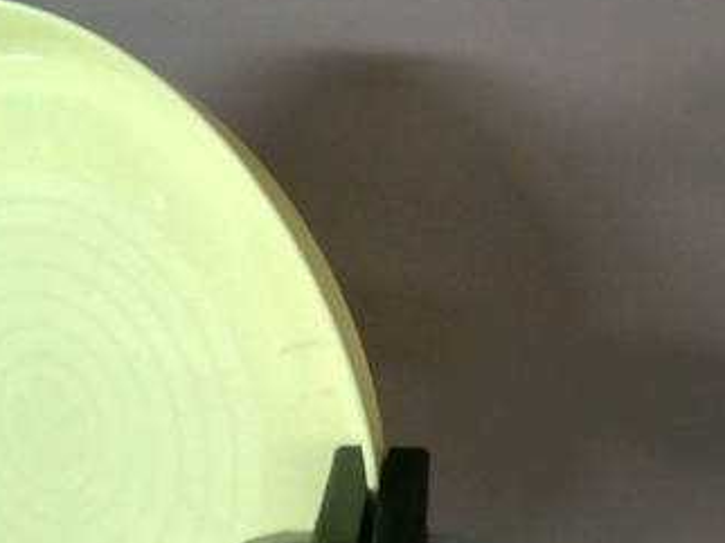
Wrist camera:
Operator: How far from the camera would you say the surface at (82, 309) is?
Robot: 20.7 cm
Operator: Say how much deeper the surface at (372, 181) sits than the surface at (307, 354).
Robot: 8.0 cm
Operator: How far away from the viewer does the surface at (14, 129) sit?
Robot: 20.2 cm
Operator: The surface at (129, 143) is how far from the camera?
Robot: 18.8 cm
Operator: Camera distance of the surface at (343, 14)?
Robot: 24.5 cm
